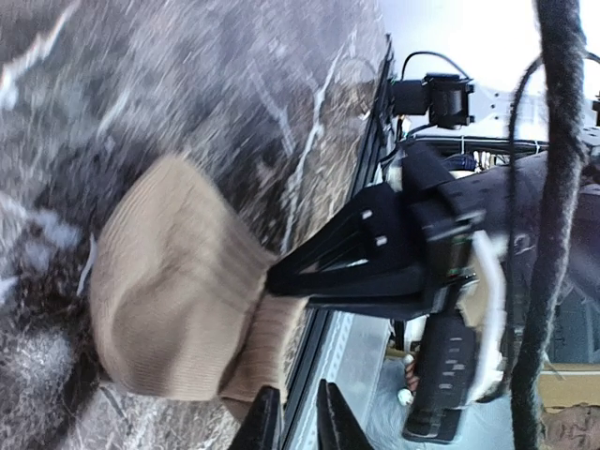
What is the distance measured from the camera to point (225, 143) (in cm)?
14.1

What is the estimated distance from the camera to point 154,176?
10.2 centimetres

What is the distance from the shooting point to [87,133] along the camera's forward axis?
0.261 feet

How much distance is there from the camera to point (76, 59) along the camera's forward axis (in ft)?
0.232

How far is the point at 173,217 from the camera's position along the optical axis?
0.353 ft

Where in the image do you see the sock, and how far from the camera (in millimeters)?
(169, 300), 106 millimeters

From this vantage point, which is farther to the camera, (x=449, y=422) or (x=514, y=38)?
(x=514, y=38)

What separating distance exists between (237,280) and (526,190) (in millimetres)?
160

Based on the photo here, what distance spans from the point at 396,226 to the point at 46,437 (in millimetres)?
168

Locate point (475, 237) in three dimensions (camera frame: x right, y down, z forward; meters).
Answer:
(0.080, 0.005, 0.124)

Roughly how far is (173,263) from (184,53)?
0.268ft

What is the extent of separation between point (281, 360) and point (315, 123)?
17.0cm

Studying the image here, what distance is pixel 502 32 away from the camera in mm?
503

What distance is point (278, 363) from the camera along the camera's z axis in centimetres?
14.3

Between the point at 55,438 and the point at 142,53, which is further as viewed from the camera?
the point at 142,53

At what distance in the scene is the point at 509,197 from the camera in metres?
0.145

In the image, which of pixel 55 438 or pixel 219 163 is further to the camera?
pixel 219 163

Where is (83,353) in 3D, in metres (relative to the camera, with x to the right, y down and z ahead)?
(-0.065, 0.040, 0.081)
